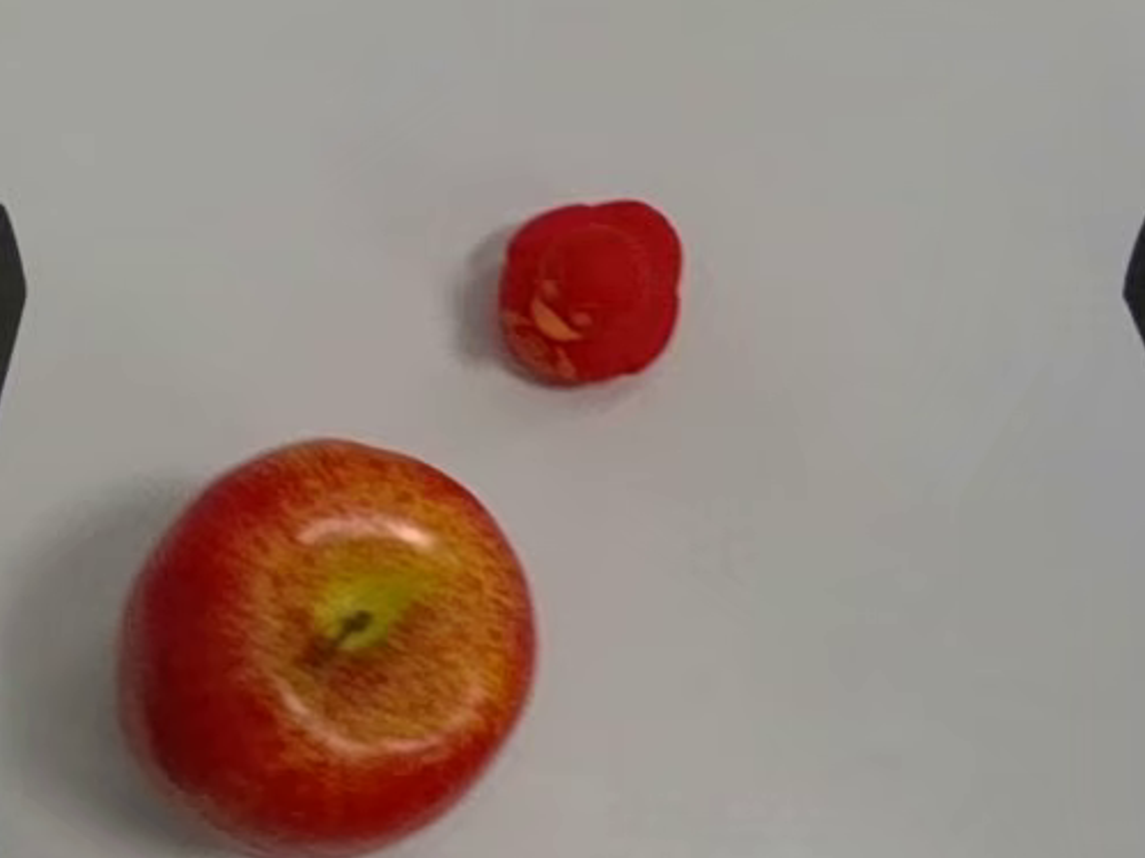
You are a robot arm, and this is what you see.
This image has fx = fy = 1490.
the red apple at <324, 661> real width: 2.9 inches
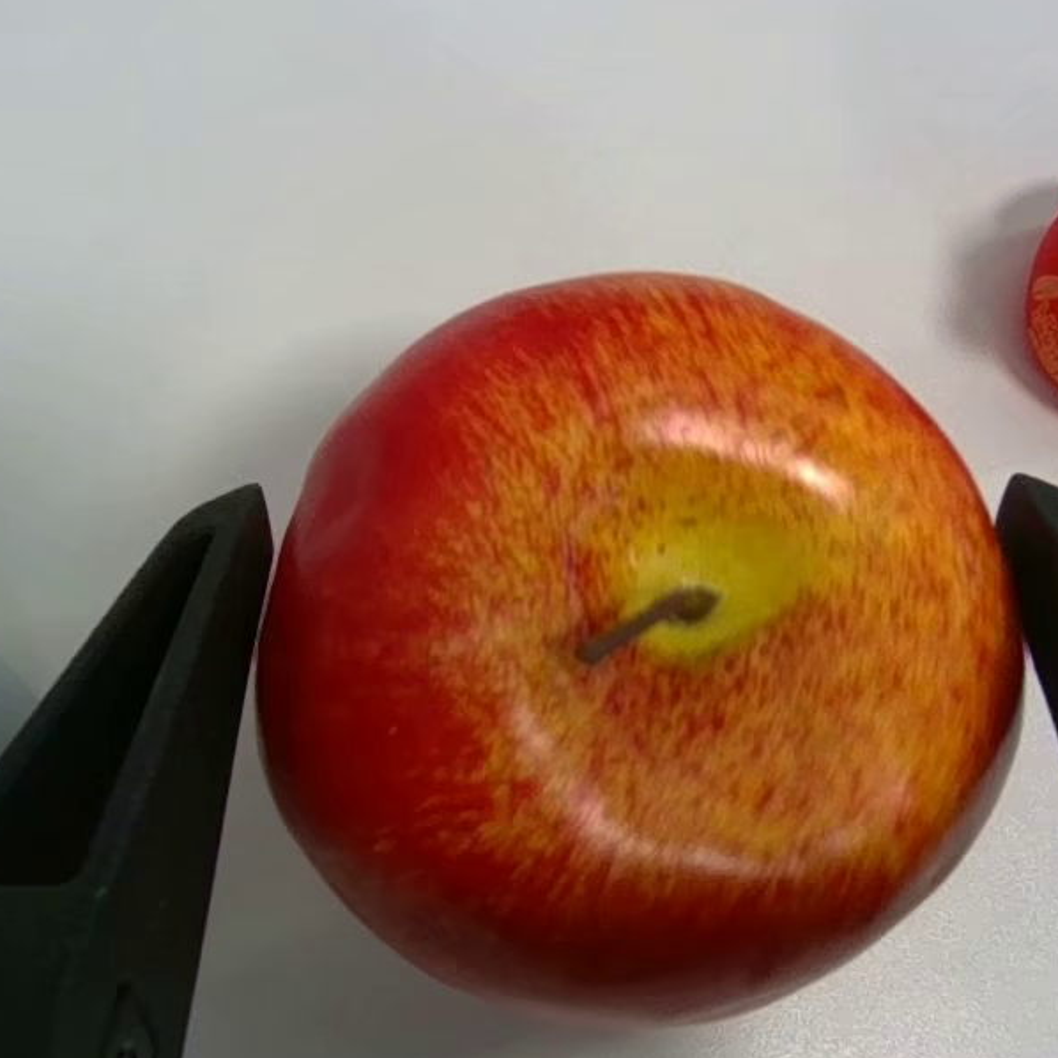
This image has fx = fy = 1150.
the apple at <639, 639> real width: 2.6 inches
